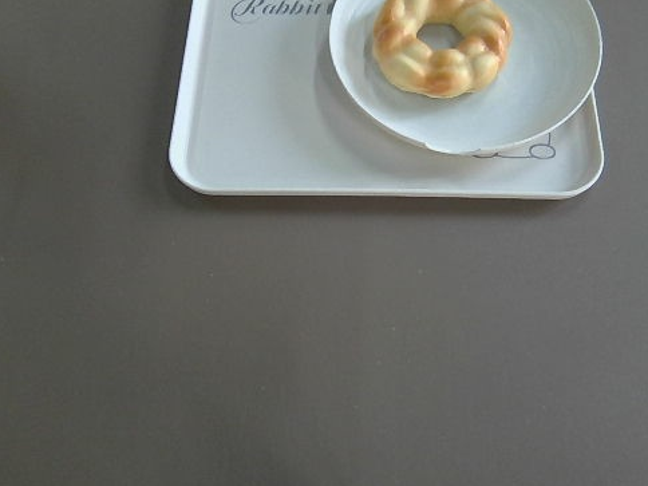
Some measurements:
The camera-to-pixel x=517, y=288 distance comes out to 40.9 centimetres.
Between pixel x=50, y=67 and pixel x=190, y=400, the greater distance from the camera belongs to pixel x=50, y=67.
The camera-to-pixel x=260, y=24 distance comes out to 50.1 centimetres.
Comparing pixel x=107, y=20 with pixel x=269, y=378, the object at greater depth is pixel x=107, y=20.
